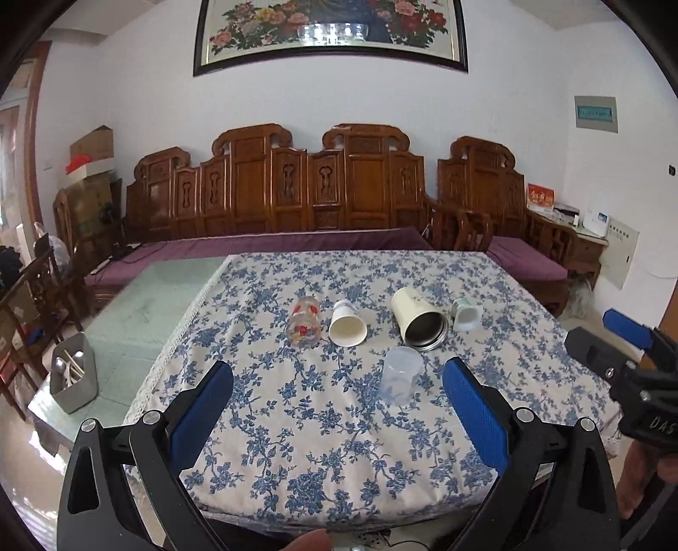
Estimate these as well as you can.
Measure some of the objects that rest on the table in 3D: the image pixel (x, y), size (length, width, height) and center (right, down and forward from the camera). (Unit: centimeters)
clear plastic cup: [402, 364]; [5.7, 4.7, 7.9]; [9.2, 15.5, 36.5] cm

